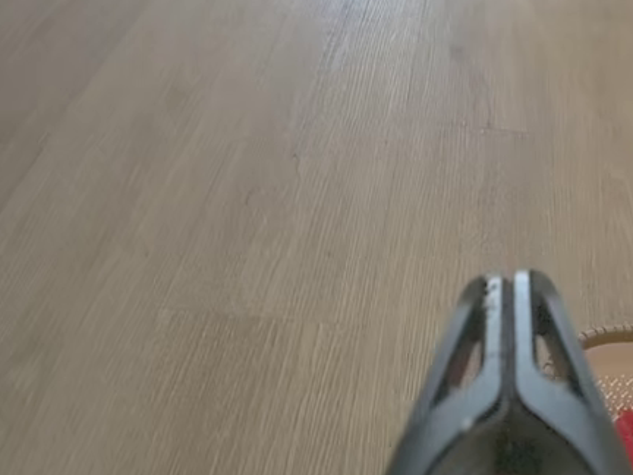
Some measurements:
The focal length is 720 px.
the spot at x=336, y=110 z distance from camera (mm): 898
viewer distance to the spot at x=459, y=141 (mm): 849
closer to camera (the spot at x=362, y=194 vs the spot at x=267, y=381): spot at x=267, y=381
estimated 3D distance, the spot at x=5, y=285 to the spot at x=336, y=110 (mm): 385
